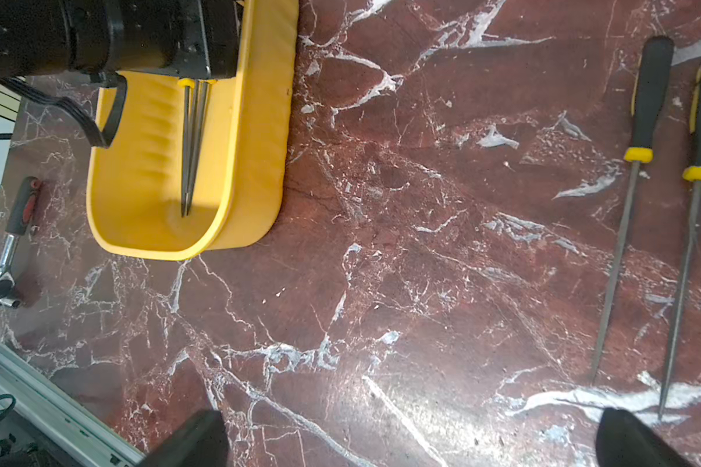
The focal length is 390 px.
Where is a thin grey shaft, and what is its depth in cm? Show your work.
Pixel: (634, 173)
Opposite edges: (593, 383), (636, 161)
Size in pixels = √((636 − 593)² + (383 − 161)²) = 226 px
True size ≈ 11.6 cm
Distance = focal length × true size / size in pixels = 390 × 11.6 / 226 = 20.0 cm
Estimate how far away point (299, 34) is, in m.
0.333
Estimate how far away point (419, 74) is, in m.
0.281
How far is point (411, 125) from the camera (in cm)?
27.9
